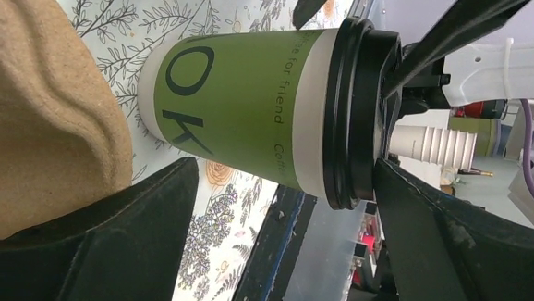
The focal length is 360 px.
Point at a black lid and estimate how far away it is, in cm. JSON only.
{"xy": [358, 122], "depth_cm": 13.7}
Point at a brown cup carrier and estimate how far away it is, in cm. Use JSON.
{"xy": [65, 132], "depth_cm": 8.4}
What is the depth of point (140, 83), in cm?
18.8
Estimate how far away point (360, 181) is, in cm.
14.5
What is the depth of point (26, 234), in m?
0.069
